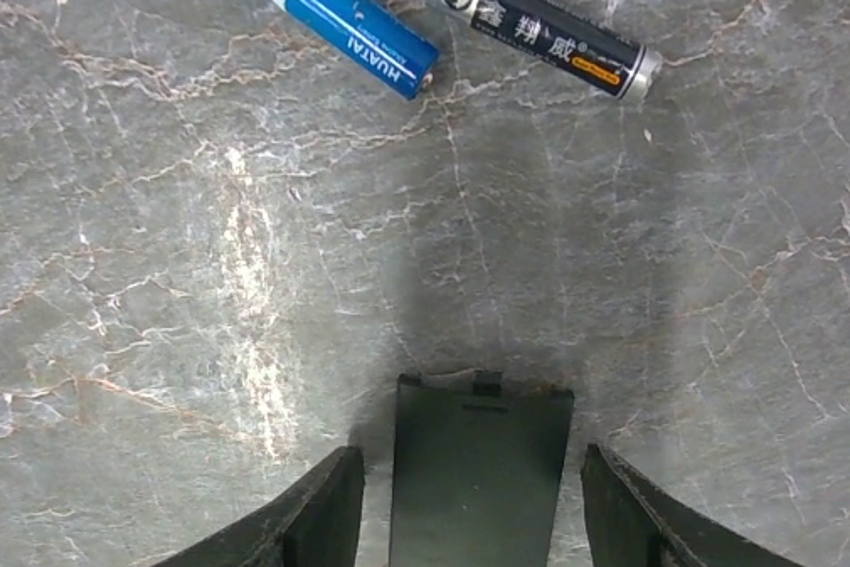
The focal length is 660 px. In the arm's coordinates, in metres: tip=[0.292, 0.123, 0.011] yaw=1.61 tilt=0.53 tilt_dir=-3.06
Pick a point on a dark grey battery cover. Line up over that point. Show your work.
Dark grey battery cover: at (480, 451)
Where the gripper would land: (470, 461)
Offset right in the image ≈ 0.002 m
Offset up in the image ≈ 0.004 m
Image right, in the arm's axes = (cos(yaw), sin(yaw)) = (cos(1.61), sin(1.61)) = (-0.039, 0.999)
Image up, in the arm's axes = (-sin(yaw), cos(yaw)) = (-0.999, -0.039)
Move = offset right · image right + offset up · image up = 0.002 · (-0.039, 0.999) + 0.004 · (-0.999, -0.039) = (-0.004, 0.002) m
Goal = tip + move = (0.292, 0.123) + (-0.004, 0.002) = (0.288, 0.125) m
Distance to move = √((-0.004)² + 0.002²) = 0.004 m
Lined up already (within 0.02 m)? 0.004 < 0.02, so yes
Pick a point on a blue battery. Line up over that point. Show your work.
Blue battery: at (324, 2)
Where the gripper would land: (470, 461)
Offset right in the image ≈ -0.023 m
Offset up in the image ≈ 0.090 m
Image right, in the arm's axes = (cos(yaw), sin(yaw)) = (cos(1.61), sin(1.61)) = (-0.039, 0.999)
Image up, in the arm's axes = (-sin(yaw), cos(yaw)) = (-0.999, -0.039)
Move = offset right · image right + offset up · image up = -0.023 · (-0.039, 0.999) + 0.090 · (-0.999, -0.039) = (-0.089, -0.026) m
Goal = tip + move = (0.292, 0.123) + (-0.089, -0.026) = (0.203, 0.097) m
Distance to move = √((-0.089)² + (-0.026)²) = 0.093 m
Lined up already (within 0.02 m)? 0.093 ≥ 0.02, so no
